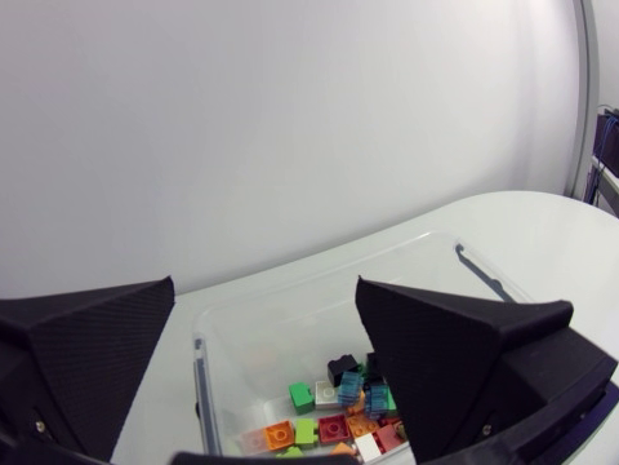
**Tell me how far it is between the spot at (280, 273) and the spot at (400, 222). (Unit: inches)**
12.1 in.

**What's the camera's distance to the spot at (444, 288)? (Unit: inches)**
12.5 in.

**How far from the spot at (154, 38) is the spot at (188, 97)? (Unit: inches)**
4.3 in.

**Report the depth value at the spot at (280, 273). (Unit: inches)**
21.6 in.

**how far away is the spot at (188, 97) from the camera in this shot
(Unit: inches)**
14.4 in.

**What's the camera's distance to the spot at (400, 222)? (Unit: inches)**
26.2 in.

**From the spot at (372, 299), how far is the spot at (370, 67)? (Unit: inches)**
18.9 in.

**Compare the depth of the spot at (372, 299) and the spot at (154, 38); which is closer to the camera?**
The spot at (372, 299).

